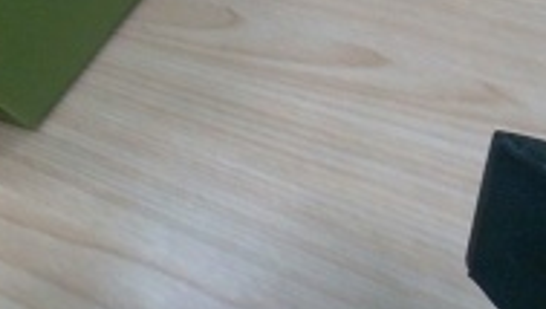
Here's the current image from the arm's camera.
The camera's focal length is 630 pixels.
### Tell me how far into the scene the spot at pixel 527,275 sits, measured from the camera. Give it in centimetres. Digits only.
9.1

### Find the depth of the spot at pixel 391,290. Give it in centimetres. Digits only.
15.8

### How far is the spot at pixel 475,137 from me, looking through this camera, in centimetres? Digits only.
18.9

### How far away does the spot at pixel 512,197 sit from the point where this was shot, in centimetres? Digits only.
9.2

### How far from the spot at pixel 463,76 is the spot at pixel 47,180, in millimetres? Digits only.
128

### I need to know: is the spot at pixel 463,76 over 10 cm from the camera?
yes

